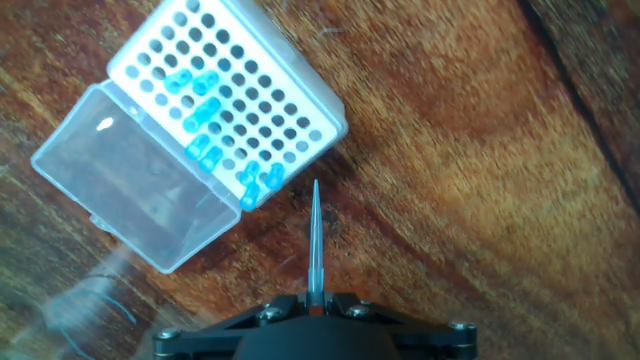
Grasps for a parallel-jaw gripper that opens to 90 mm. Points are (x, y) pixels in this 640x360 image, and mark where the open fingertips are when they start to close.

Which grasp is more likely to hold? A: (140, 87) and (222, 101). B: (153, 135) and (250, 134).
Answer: B

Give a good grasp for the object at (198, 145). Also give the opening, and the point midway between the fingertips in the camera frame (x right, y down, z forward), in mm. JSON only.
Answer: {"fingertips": [[189, 43], [199, 185]], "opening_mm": 82, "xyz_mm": [-72, -32, 255]}

